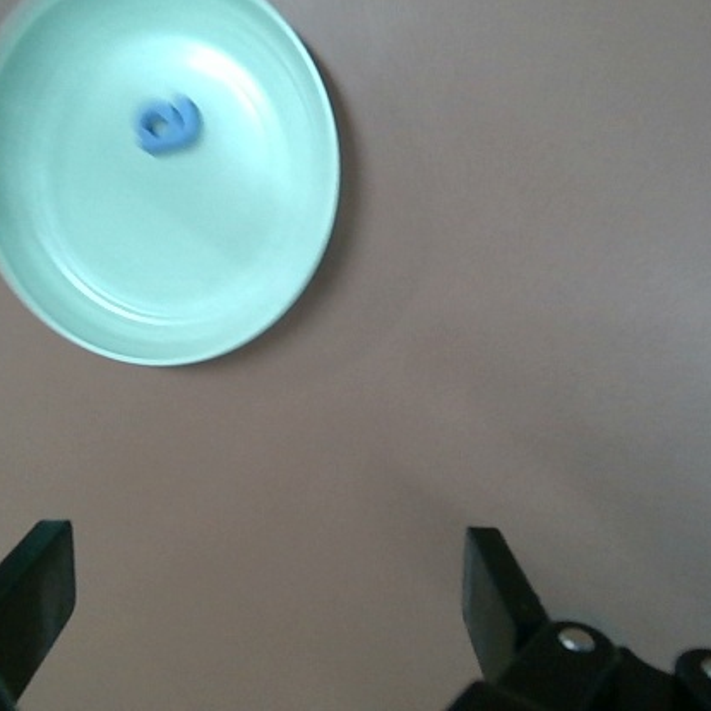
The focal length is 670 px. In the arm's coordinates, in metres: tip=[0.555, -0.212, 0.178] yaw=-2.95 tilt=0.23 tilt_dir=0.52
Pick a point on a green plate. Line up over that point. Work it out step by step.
Green plate: at (160, 257)
Where the gripper would land: (370, 367)
Error right in the image ~ -0.113 m
Error up in the image ~ 0.058 m
Image right, in the arm's axes = (cos(yaw), sin(yaw)) = (cos(-2.95), sin(-2.95)) = (-0.982, -0.190)
Image up, in the arm's axes = (-sin(yaw), cos(yaw)) = (0.190, -0.982)
Move = error right * image right + error up * image up = -0.113 * (-0.982, -0.190) + 0.058 * (0.190, -0.982) = (0.122, -0.035) m
Goal = tip + move = (0.555, -0.212) + (0.122, -0.035) = (0.677, -0.247) m
Length of the move = sqrt(0.122**2 + (-0.035)**2) = 0.127 m
Lined up before moving (within 0.02 m)? 0.127 >= 0.02, so no
